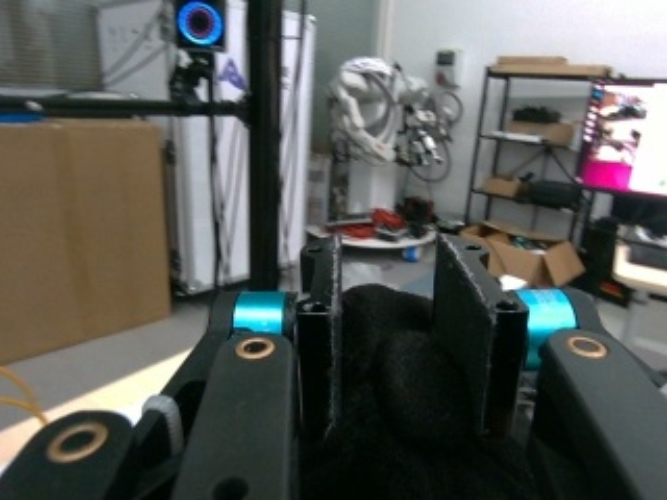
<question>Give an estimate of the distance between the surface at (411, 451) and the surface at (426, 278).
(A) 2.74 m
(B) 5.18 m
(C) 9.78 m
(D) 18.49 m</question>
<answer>A</answer>
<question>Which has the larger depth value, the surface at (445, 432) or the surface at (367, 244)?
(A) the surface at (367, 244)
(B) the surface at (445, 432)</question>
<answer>A</answer>
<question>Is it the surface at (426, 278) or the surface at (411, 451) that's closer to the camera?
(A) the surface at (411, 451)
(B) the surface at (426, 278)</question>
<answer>A</answer>
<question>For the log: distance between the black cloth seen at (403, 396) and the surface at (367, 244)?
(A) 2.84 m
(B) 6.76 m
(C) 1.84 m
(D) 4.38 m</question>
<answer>A</answer>
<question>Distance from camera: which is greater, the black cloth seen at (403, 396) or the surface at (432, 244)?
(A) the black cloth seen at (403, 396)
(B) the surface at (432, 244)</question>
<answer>B</answer>
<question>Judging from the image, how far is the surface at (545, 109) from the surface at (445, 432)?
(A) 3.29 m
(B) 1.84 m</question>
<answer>A</answer>
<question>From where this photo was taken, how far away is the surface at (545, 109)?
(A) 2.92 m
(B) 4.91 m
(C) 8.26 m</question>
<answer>A</answer>
